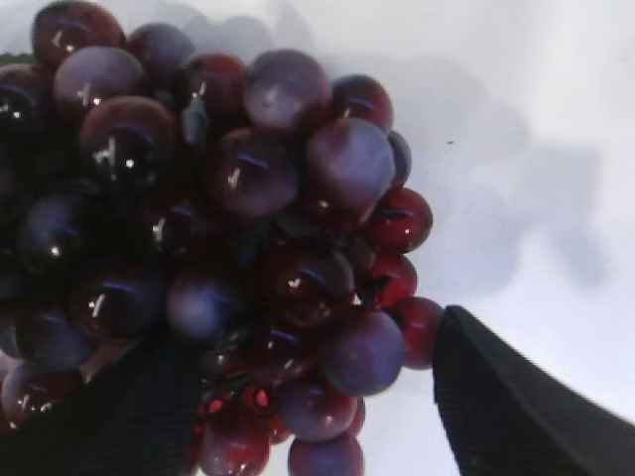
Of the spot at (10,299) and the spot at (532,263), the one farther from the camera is the spot at (532,263).
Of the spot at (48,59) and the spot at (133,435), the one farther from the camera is the spot at (48,59).
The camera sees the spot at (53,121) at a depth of 9.9 cm.
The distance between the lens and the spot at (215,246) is 9.7 cm.
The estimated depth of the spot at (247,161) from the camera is 9.0 cm.
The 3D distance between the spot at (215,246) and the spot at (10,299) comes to 4.7 cm.
